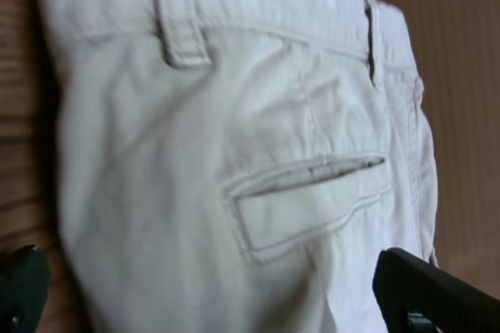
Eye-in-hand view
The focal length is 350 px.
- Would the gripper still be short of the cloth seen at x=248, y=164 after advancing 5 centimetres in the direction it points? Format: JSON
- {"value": false}
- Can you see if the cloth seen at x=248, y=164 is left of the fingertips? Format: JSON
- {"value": false}
